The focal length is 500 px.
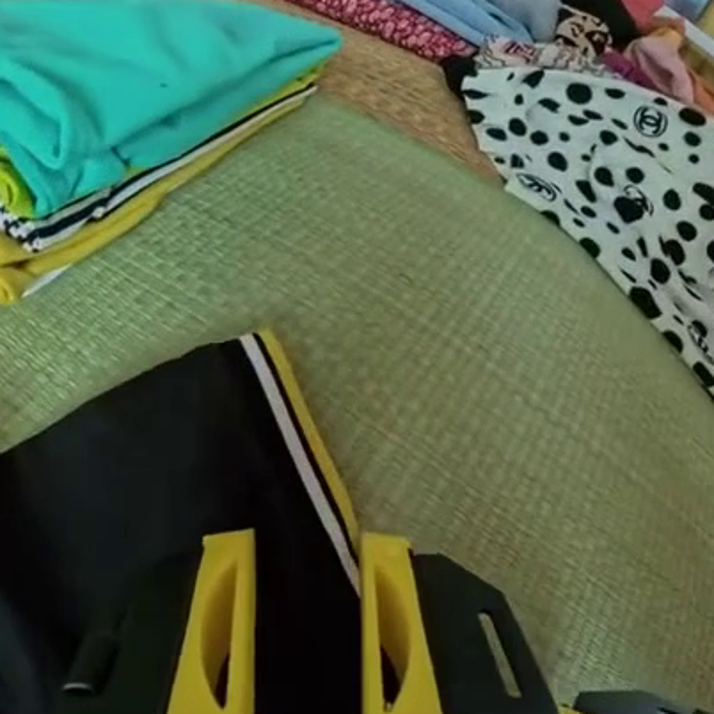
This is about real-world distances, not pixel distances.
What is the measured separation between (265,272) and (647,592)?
0.31 meters

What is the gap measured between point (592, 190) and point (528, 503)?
0.39 metres

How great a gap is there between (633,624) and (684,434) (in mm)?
177

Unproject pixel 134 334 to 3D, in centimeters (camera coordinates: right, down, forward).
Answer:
(-12.2, -1.8, 26.9)

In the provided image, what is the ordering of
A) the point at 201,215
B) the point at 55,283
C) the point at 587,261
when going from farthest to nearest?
the point at 587,261 → the point at 201,215 → the point at 55,283

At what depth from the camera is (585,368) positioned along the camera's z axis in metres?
0.36

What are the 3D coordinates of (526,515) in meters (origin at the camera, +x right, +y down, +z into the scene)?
(0.097, 0.084, 0.266)

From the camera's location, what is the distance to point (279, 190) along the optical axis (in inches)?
15.24

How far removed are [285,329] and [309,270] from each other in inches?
2.21

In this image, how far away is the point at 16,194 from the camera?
8.30 inches

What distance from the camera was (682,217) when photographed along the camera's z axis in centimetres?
49.6

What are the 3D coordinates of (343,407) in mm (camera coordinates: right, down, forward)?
(-7, 27, 274)

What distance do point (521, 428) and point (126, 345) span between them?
0.23 m

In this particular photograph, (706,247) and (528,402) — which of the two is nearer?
(528,402)

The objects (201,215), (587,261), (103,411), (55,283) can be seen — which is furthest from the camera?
(587,261)

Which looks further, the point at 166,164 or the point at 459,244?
the point at 459,244

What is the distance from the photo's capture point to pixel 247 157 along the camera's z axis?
1.341ft

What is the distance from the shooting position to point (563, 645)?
22.4 centimetres

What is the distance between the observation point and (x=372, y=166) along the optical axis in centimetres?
44.8

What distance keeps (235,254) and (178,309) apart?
0.06 meters

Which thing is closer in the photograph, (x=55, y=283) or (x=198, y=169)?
(x=55, y=283)

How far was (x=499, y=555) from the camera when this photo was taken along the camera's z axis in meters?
0.24

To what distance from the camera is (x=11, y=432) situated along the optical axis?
0.21 m
